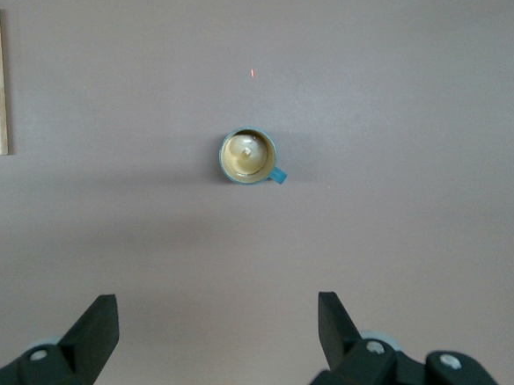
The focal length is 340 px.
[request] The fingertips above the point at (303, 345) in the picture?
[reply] Yes.
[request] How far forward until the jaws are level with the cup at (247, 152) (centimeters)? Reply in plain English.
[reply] It's 41.3cm.
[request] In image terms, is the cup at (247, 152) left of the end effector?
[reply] no
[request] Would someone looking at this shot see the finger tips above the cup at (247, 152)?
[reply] No.
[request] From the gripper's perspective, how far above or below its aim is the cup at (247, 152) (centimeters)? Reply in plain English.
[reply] About 5.1cm up.
